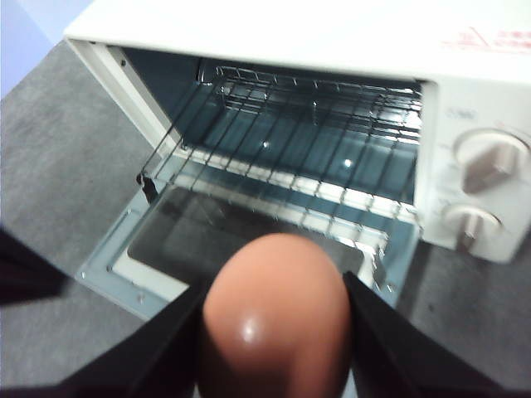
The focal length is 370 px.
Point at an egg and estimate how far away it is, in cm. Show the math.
Location: (275, 332)
Endpoints: (202, 315), (349, 315)
Apparent span = 349 − 202 = 147 px
Actual span ≈ 3.9 cm
Distance = focal length × actual span ÷ apparent span = 370 × 3.9 ÷ 147 = 9.8 cm
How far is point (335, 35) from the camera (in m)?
0.21
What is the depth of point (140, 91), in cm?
35.9
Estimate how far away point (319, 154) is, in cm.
40.4
